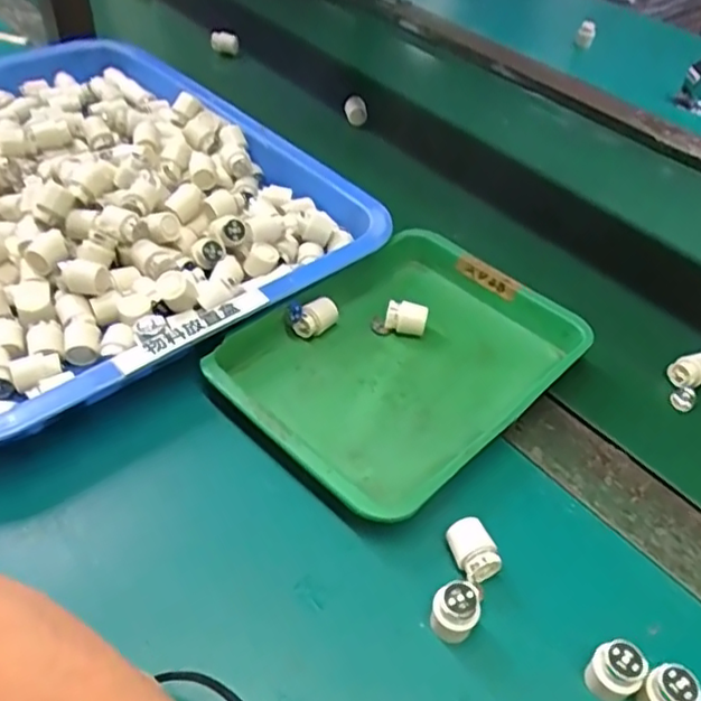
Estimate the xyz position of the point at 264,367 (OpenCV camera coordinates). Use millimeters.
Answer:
(-55, 11, 433)

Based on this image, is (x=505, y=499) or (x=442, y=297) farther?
(x=442, y=297)

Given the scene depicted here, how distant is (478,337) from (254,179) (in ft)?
0.751

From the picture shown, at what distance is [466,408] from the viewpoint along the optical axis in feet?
1.370

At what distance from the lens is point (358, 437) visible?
396 millimetres

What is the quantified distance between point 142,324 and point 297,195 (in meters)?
0.191

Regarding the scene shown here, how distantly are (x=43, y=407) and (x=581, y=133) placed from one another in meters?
0.720

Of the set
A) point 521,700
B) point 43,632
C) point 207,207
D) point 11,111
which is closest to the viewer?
point 43,632

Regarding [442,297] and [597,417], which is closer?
[597,417]

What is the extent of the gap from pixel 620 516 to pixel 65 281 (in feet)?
1.192

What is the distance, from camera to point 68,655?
0.780 feet

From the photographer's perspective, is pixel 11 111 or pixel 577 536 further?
pixel 11 111

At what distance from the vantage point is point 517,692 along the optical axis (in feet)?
0.988

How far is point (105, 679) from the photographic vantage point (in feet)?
0.783

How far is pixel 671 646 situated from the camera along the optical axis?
12.61 inches

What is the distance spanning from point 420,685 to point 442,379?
19.0 centimetres

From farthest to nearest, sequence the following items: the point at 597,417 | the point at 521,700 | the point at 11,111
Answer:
the point at 11,111, the point at 597,417, the point at 521,700

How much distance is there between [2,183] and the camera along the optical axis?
0.504 m

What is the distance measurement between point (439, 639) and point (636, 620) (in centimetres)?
10.2

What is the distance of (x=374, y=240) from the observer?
0.474 metres

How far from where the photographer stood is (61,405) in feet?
1.143

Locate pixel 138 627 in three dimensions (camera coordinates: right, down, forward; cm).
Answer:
(-9.9, 12.9, 31.3)

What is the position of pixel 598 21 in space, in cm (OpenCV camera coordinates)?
(88.9, -117.7, 239.7)
